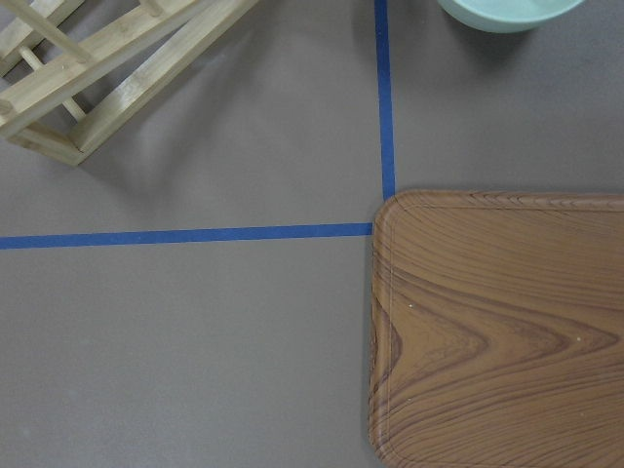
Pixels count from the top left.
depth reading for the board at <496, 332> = 34.0 centimeters
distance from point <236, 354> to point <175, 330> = 5.2 centimeters
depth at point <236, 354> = 35.7 centimeters
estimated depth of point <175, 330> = 35.9 centimeters
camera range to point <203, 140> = 36.4 centimeters
